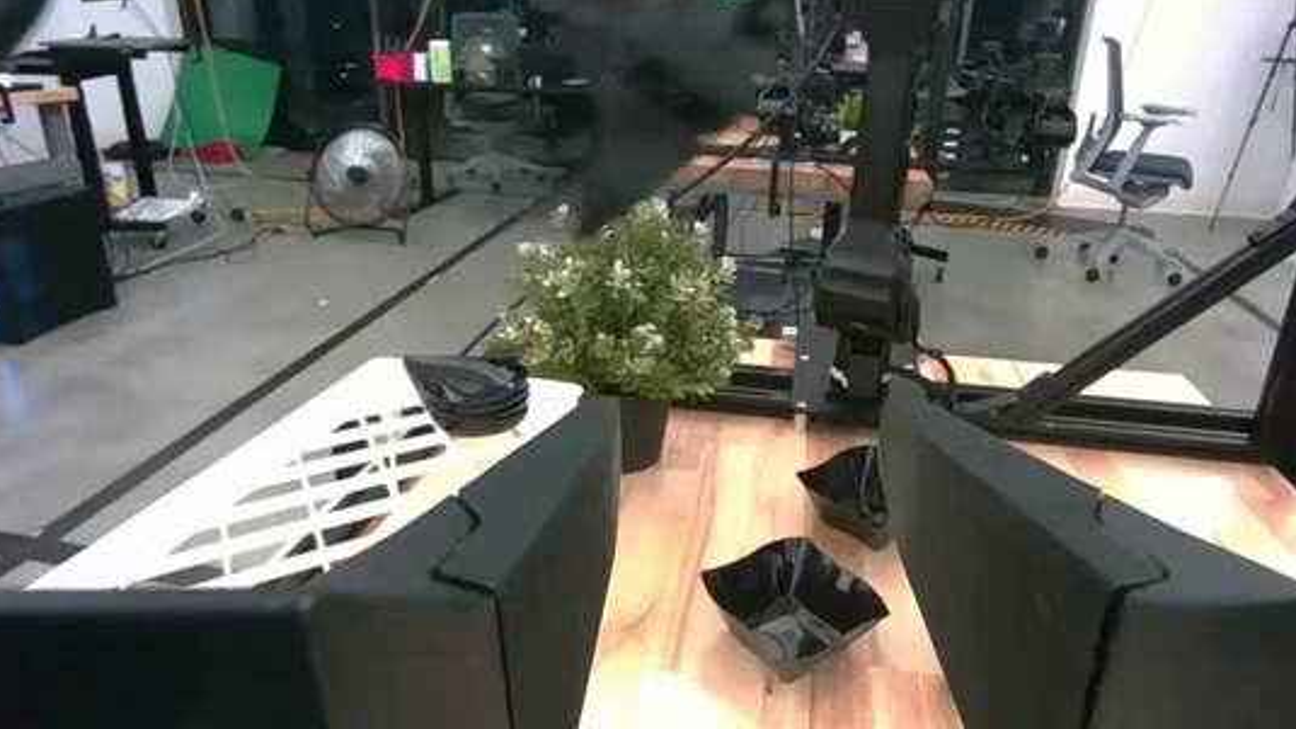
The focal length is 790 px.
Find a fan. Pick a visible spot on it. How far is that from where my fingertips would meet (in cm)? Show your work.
Where the fingertips would meet: pixel (756, 438), depth ≈ 11.0 cm
Fan: pixel (357, 175), depth ≈ 379.1 cm
Ahead = object depth - fingertip depth = 379.1 - 11.0 = 368.1 cm
Right of the fingertips ≈ -158.9 cm
Down from the fingertips ≈ -62.9 cm
Distance = √(ahead² + right² + down²) = √(368.1² + (-158.9)² + (-62.9)²) = 405.8 cm
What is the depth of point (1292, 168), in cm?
361.3
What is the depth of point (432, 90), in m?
4.038
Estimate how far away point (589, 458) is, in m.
0.084
